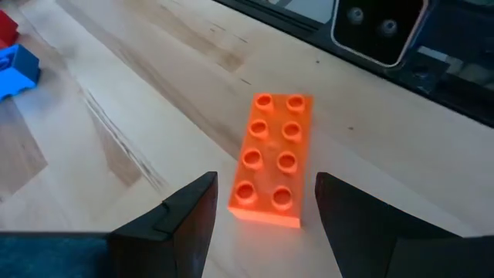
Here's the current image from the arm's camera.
Operator: Leave the rightmost of the two items and take the other. Which one gets taken, the blue block at column 19, row 62 or the orange two-by-four studded brick at column 268, row 186?
(a) the orange two-by-four studded brick (b) the blue block
Robot: b
Operator: If the camera's far clipping plane were pulled steadily inward, which of the orange two-by-four studded brick at column 268, row 186 or the blue block at column 19, row 62 would get clipped first?
(a) the blue block (b) the orange two-by-four studded brick
Robot: a
Operator: Suppose you list the objects from nearest to farthest relative to the camera. Is the blue block at column 19, row 62 listed later than the orange two-by-four studded brick at column 268, row 186?
(a) no (b) yes
Robot: b
Operator: Were the blue block at column 19, row 62 swapped with the orange two-by-four studded brick at column 268, row 186, would the blue block at column 19, row 62 move toward the left side of the frame?
(a) no (b) yes
Robot: a
